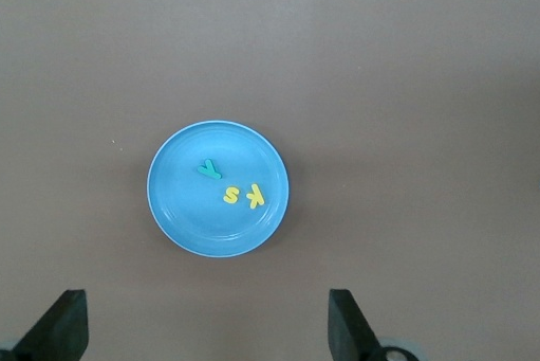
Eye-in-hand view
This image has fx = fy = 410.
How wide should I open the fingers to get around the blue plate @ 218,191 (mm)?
197 millimetres
